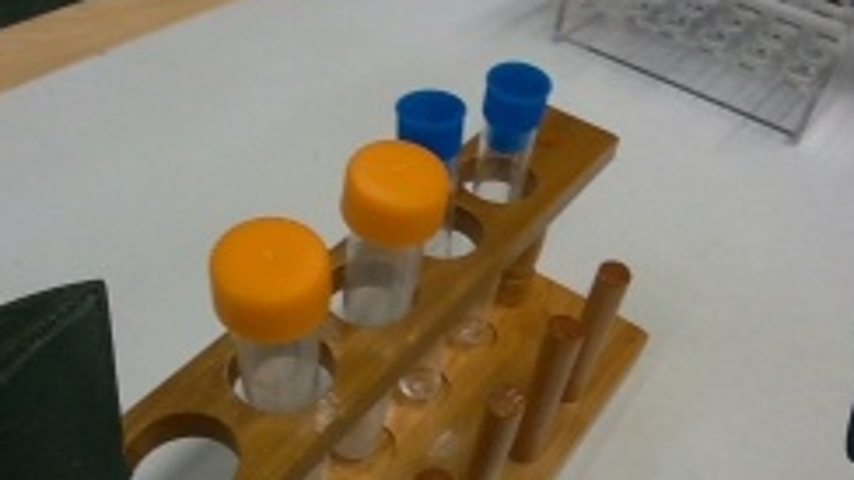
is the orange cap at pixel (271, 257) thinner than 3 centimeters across Yes
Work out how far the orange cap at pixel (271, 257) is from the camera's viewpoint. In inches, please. 5.1 inches
